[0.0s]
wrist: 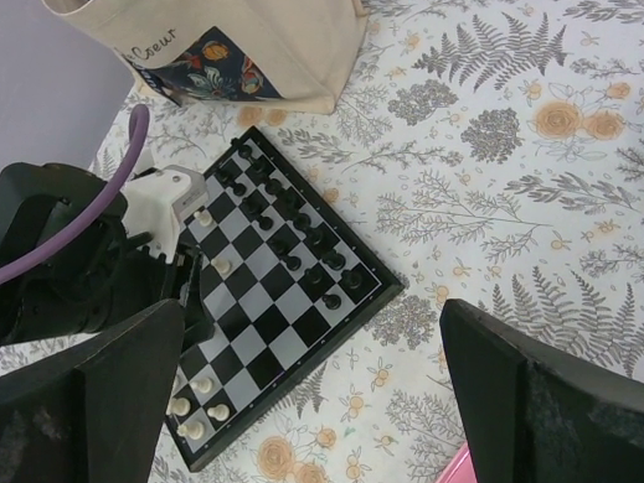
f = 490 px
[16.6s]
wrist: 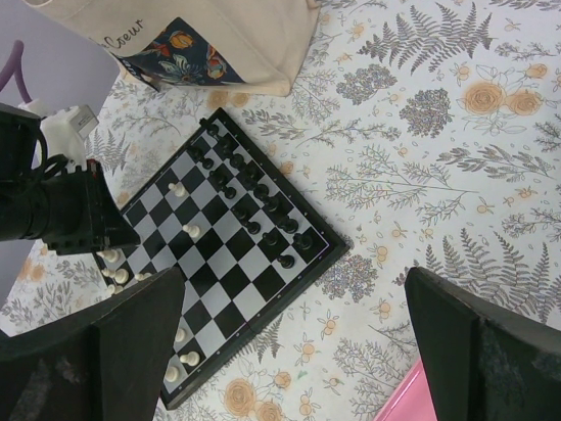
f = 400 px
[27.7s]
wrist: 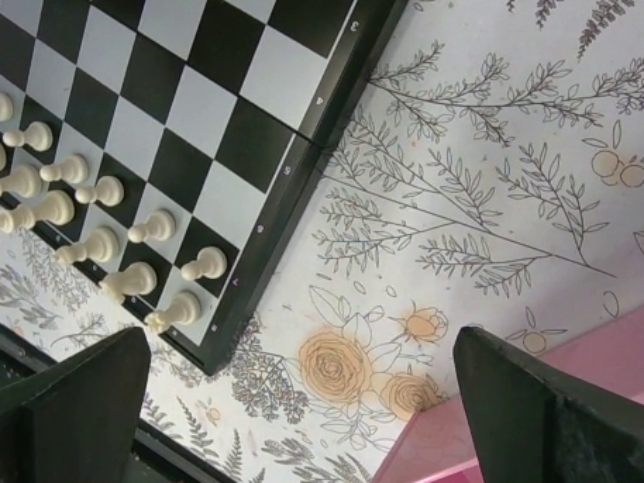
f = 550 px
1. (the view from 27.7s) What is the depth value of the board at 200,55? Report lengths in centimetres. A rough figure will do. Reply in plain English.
Maybe 25 centimeters.
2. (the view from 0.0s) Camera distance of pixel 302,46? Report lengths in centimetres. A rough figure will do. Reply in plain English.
About 52 centimeters from the camera.
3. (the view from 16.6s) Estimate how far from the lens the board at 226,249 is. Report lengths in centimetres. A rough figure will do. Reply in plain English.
I'd estimate 49 centimeters.
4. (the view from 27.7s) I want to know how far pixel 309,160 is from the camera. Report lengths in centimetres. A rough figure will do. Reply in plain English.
24 centimeters from the camera.
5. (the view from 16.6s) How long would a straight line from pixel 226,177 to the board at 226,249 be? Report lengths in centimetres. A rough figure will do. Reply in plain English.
They're about 10 centimeters apart.
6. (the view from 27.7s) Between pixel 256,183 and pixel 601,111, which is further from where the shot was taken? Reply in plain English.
That would be pixel 256,183.
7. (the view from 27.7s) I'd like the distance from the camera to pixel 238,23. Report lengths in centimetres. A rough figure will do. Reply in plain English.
Depth: 24 centimeters.
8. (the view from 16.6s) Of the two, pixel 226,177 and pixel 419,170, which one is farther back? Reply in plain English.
Pixel 226,177 is further away.
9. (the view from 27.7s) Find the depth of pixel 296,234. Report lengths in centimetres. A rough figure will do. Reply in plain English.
Somewhere near 27 centimeters.
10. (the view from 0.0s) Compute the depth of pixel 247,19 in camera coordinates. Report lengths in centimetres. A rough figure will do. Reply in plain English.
Roughly 47 centimeters.
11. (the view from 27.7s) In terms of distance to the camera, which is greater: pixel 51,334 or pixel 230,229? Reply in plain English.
I'd go with pixel 51,334.
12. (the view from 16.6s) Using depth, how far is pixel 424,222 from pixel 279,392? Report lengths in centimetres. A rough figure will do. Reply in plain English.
It's about 24 centimeters.
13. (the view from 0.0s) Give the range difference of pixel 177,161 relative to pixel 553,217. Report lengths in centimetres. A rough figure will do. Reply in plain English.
by 21 centimeters
